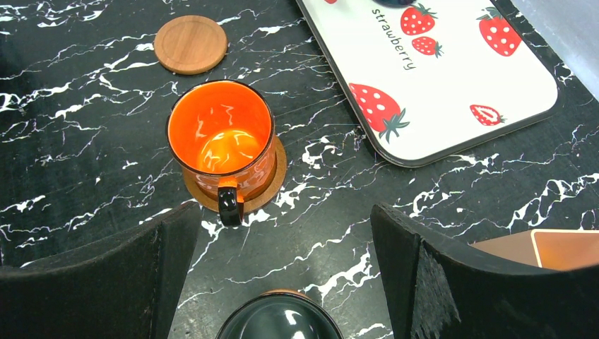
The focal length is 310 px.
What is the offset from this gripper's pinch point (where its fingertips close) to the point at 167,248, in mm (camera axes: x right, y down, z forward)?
(-41, 10, -38)

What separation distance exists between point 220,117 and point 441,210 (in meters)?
0.253

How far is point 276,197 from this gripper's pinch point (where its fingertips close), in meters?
0.178

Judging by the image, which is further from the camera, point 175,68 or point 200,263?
point 175,68

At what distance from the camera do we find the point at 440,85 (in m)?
0.385

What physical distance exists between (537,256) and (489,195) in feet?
0.395

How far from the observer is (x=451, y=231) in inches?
12.77

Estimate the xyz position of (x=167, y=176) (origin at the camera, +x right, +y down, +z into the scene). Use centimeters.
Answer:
(-14.2, 0.4, 32.7)

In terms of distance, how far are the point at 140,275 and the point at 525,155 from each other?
420mm

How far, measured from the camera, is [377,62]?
39.3 centimetres

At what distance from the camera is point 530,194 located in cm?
34.5

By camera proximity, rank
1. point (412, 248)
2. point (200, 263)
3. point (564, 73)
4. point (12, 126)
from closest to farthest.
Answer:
point (412, 248) < point (200, 263) < point (12, 126) < point (564, 73)

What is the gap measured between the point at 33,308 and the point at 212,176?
0.181 m

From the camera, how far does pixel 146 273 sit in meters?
0.096

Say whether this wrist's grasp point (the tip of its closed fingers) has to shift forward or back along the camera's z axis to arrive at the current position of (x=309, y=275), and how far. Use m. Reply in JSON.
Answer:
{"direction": "forward", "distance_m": 0.152}

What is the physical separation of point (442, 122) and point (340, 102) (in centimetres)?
12.5

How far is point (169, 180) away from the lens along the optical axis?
12.83 inches

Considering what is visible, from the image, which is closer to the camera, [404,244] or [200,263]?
[404,244]

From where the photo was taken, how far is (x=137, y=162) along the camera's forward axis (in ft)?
1.085

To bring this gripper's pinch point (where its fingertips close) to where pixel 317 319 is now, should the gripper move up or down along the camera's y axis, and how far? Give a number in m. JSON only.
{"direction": "down", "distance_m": 0.116}

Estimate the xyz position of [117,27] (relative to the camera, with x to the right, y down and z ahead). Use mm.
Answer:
(-236, -188, 392)

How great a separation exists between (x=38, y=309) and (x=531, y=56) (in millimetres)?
531

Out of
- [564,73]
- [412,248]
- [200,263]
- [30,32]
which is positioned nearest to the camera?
[412,248]

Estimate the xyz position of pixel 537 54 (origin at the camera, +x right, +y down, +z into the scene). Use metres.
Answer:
(0.329, -0.163, 0.419)

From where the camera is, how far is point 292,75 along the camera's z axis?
1.252 feet

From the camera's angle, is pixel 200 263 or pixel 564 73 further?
pixel 564 73

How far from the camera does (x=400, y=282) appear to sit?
0.353 ft
